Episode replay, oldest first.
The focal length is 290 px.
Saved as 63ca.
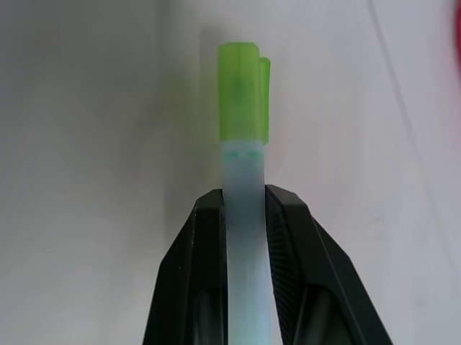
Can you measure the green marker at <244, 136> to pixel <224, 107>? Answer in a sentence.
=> I'd say 0.5 inches.
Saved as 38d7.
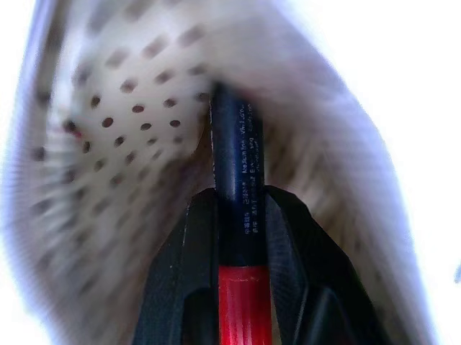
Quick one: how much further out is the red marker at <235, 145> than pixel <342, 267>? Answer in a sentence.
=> The red marker at <235, 145> is 1.0 inches farther back.
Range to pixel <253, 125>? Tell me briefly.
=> About 3.5 inches from the camera.
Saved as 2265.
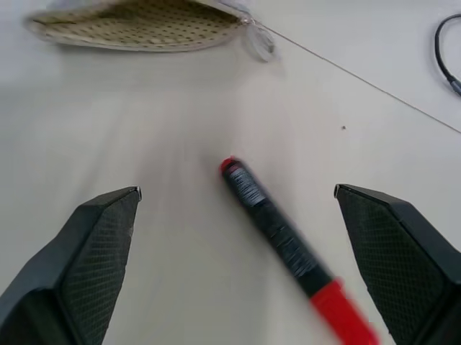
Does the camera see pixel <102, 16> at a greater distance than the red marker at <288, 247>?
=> Yes
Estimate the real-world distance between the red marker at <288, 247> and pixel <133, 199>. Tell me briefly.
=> 3.8 inches or so.
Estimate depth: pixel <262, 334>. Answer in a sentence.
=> It's 6.1 inches away.
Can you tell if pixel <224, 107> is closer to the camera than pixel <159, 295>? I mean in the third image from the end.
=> No
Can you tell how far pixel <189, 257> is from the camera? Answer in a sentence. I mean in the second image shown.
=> I'd say 2.5 inches.
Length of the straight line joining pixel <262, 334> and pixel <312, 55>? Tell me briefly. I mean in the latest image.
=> Around 9.0 inches, point to point.
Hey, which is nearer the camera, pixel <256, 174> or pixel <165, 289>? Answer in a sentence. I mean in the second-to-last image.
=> It looks like pixel <165, 289> is nearer.
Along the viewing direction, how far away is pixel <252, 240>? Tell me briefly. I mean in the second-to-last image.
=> 3.5 inches.
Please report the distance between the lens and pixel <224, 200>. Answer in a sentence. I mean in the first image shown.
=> I'd say 3.5 inches.
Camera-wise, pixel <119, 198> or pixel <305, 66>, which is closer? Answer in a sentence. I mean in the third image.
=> That would be pixel <119, 198>.
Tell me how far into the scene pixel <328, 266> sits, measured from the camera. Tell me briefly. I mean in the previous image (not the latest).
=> About 2.4 inches.
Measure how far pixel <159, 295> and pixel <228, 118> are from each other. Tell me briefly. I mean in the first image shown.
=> About 2.2 inches.
